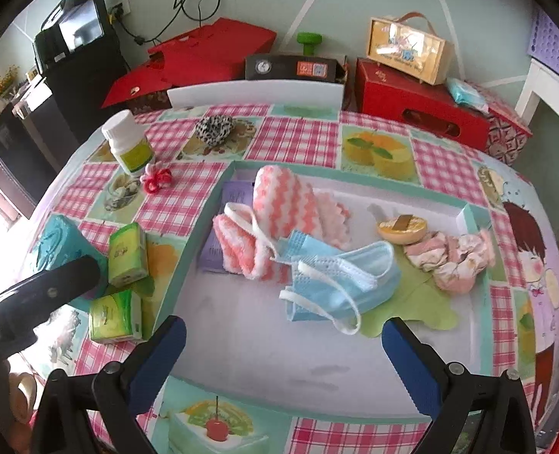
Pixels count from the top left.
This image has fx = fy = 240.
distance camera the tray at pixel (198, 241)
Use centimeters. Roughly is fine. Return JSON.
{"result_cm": 22}
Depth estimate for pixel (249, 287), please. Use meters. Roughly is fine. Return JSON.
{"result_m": 0.20}
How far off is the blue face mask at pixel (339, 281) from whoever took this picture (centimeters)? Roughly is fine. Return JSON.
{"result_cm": 14}
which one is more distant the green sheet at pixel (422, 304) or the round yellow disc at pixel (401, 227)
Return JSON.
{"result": "round yellow disc"}
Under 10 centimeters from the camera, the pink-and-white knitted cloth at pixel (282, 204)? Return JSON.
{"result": false}
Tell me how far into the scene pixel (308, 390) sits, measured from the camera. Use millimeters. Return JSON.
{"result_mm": 149}
